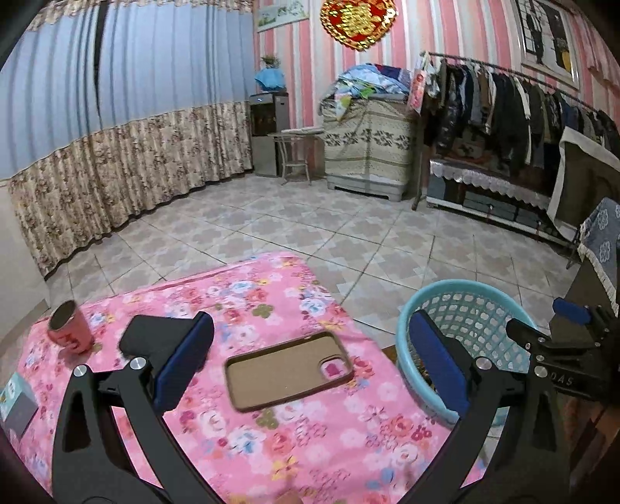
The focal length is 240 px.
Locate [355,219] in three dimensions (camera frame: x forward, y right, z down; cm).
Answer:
(168.1, 32.3, -19.5)

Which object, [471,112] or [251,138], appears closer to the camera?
[471,112]

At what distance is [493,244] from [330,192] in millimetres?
1486

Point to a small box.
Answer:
(16, 399)

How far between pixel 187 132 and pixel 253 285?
2421mm

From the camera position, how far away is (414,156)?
185.0 cm

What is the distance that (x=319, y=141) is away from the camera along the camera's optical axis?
2.407m

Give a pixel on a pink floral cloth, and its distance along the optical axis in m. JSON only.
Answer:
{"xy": [295, 434], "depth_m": 0.186}

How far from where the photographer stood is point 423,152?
1.843 m

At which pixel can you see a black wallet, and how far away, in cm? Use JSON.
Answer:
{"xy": [155, 341], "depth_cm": 26.6}

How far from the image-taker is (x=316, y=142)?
2.432m

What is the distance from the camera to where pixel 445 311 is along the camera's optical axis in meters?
0.357

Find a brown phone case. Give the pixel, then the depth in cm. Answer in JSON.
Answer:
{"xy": [287, 370], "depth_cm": 25.5}

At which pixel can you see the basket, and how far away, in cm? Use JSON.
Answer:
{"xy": [465, 287], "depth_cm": 33.3}

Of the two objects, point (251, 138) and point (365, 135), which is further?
point (251, 138)

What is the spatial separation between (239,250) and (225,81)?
214.2cm

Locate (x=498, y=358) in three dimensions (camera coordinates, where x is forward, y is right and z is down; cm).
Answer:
(28.9, 33.3, 19.8)

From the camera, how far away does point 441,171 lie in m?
1.659

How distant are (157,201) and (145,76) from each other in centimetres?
129.9

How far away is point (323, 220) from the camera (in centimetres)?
167.2

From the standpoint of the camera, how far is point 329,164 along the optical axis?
2.123 metres

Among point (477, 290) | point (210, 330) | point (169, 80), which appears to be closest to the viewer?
point (210, 330)

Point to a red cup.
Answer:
(70, 327)
